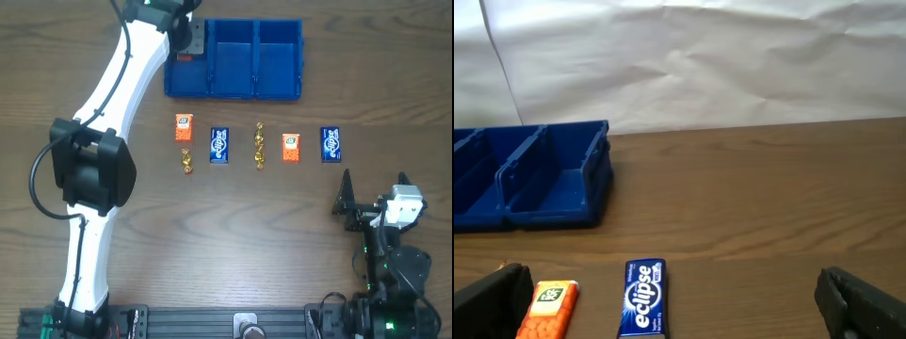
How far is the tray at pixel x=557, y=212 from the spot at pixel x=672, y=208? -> Straight line: 14.0 cm.
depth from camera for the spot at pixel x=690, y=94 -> Around 58.4 cm.
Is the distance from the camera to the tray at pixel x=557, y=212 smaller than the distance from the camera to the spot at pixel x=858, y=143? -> yes
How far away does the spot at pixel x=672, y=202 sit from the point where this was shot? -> About 41.4 cm from the camera.
